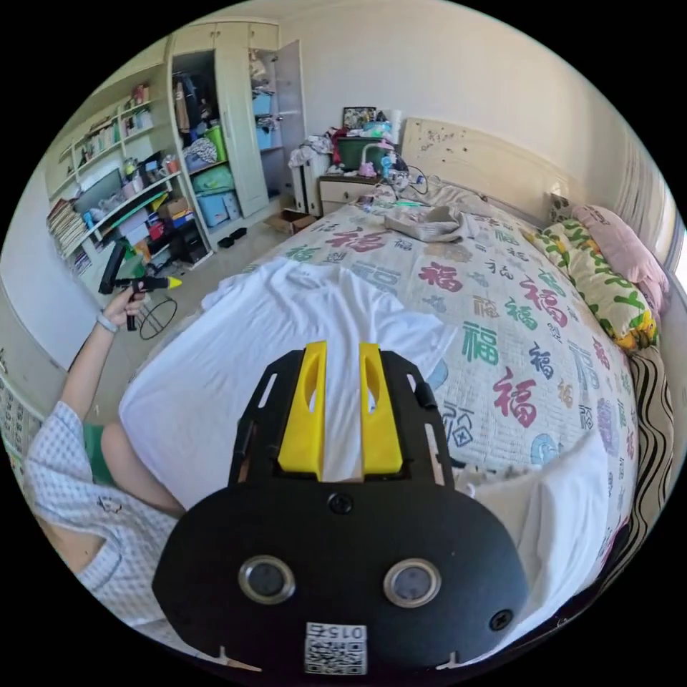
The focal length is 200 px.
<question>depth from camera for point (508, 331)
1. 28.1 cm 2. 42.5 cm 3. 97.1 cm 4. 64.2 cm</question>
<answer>2</answer>
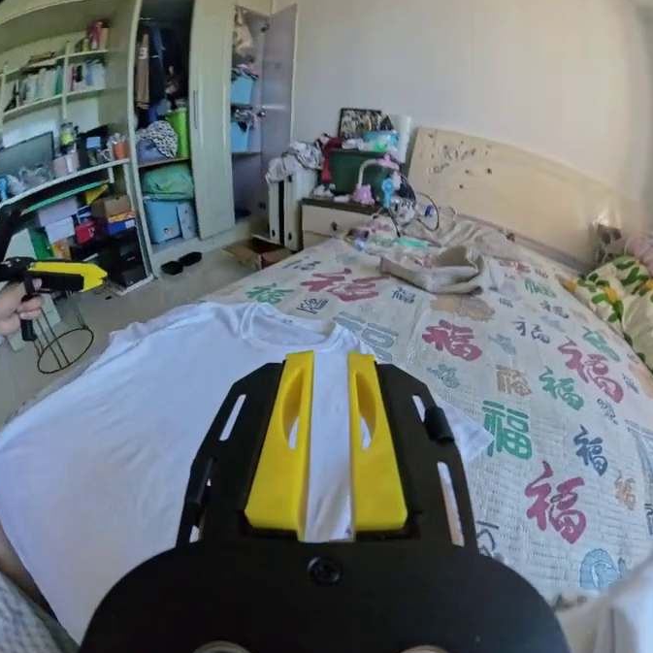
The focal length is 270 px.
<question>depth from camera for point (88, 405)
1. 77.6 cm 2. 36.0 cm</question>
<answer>2</answer>
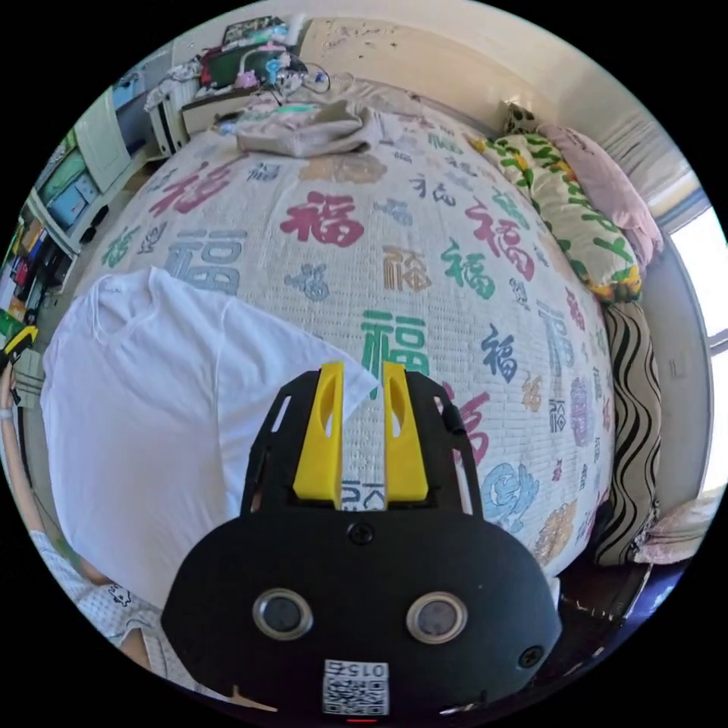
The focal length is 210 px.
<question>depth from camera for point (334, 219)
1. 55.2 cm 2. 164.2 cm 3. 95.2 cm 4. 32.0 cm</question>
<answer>4</answer>
